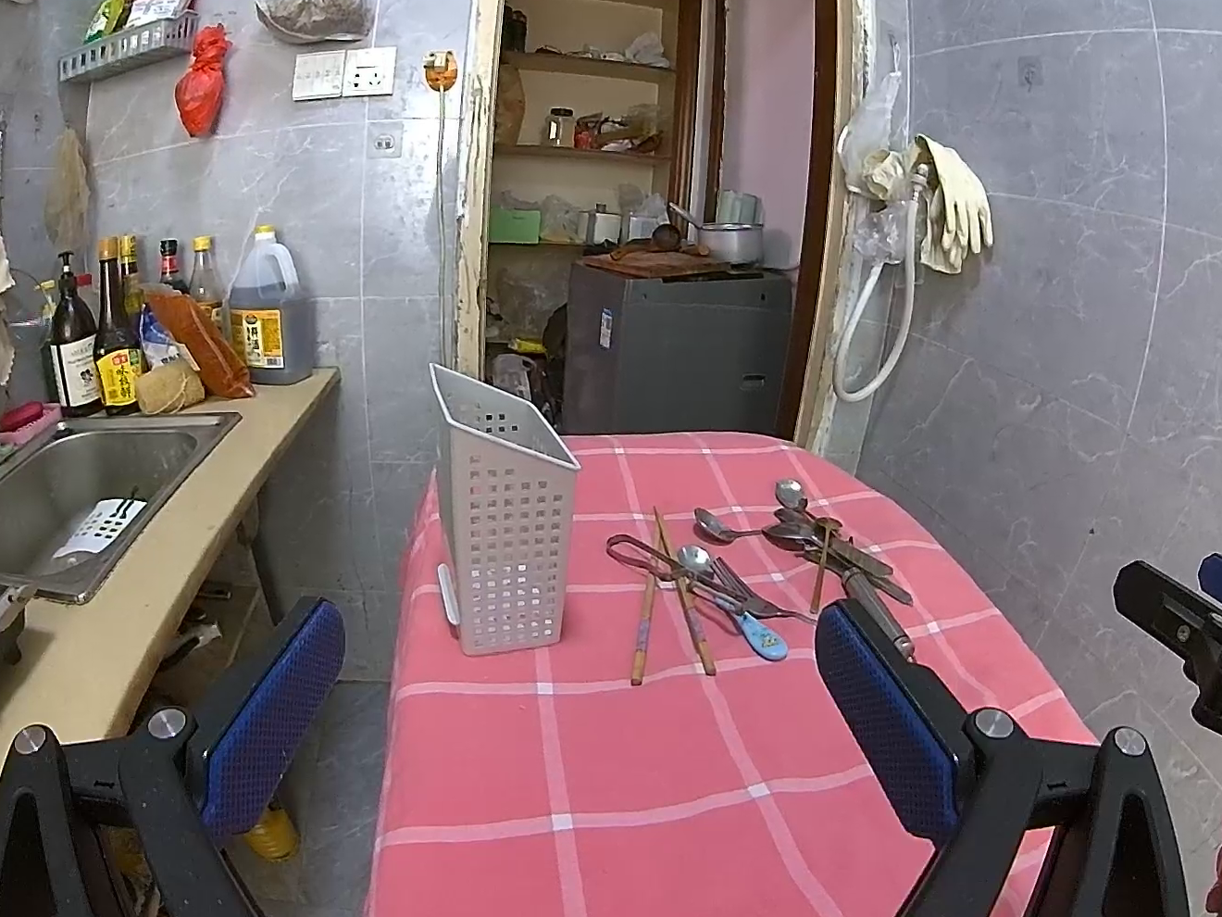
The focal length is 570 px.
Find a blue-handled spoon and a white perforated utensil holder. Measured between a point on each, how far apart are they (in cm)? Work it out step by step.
Blue-handled spoon: pixel (762, 639), depth ~ 36.3 cm
White perforated utensil holder: pixel (509, 526), depth ~ 32.5 cm
Offset in the image plane ~ 18.8 cm
Depth offset = 36.3 - 32.5 = 3.8 cm
Straight-line distance = sqrt(offset in the image plane**2 + depth offset**2) = sqrt(18.8**2 + 3.8**2) = 19.2 cm
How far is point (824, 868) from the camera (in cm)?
19.5
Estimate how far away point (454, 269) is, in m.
0.891
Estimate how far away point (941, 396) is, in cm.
89.9
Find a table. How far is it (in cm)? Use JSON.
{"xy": [591, 813], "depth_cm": 23.8}
